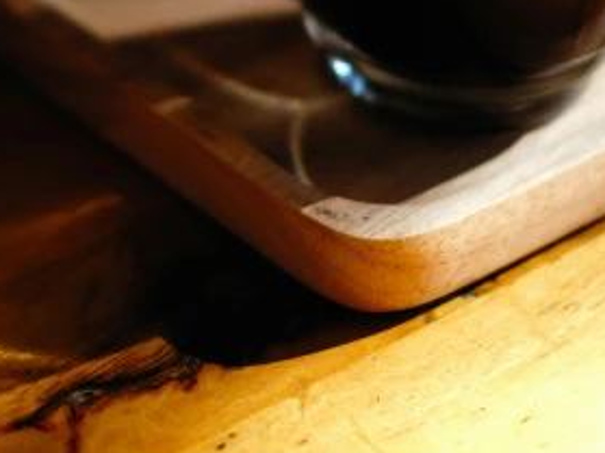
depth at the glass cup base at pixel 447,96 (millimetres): 486
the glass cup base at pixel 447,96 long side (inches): 2
